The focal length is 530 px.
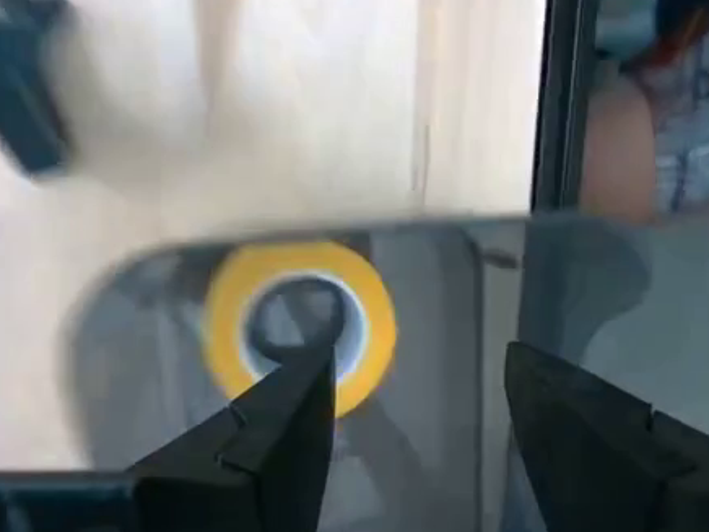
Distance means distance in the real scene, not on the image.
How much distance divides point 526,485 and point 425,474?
56 mm

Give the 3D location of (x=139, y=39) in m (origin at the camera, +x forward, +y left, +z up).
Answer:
(0.175, 0.070, 0.074)

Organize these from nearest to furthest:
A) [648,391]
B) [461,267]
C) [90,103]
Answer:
[90,103], [461,267], [648,391]

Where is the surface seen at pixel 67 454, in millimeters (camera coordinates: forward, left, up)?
(195, 106, -70)

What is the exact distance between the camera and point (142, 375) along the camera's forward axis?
19.5 centimetres

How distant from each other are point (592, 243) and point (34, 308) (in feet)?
0.729

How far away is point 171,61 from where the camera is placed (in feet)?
0.585

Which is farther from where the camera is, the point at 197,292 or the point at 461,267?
the point at 461,267

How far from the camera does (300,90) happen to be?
190mm

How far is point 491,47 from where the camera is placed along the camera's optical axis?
20.3 cm

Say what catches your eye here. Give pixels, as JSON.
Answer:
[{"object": "yellow ring", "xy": [301, 322]}]

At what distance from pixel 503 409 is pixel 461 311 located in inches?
2.09

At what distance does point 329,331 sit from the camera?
207 millimetres

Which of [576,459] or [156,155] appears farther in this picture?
[156,155]

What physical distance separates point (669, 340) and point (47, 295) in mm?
1364

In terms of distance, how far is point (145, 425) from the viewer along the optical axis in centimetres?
19.9

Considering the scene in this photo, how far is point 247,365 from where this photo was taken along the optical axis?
0.622 feet

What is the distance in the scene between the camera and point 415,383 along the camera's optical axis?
0.222 metres
